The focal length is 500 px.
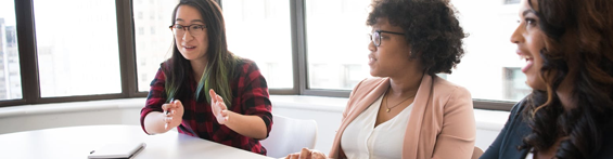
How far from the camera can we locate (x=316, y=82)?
408 centimetres

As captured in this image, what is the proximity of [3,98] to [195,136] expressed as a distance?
2.42 meters

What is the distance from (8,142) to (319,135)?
1892mm

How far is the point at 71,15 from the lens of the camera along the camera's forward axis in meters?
4.15

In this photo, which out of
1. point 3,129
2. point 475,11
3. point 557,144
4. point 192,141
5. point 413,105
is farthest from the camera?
point 3,129

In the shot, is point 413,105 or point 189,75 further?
point 189,75

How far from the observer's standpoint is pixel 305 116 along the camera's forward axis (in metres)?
3.61

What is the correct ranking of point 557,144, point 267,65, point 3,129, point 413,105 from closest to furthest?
1. point 557,144
2. point 413,105
3. point 3,129
4. point 267,65

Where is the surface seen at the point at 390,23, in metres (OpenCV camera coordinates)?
(0.31, -0.21, 1.85)

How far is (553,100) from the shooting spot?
1141 mm

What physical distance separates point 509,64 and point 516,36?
1.84m

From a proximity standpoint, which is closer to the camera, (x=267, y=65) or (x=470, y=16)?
(x=470, y=16)

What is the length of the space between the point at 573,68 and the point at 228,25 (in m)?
3.60

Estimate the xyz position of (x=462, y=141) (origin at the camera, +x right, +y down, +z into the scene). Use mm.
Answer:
(507, 201, 1612)

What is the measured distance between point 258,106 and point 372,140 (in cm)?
64

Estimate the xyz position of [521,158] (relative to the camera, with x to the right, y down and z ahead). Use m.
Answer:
(0.52, 0.19, 1.21)

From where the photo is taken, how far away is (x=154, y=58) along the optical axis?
4441 millimetres

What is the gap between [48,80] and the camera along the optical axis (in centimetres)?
411

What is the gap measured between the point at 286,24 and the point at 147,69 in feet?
4.32

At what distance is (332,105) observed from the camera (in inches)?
133

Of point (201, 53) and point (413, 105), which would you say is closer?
point (413, 105)

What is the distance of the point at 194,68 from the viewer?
2436 mm

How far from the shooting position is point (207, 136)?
2342mm
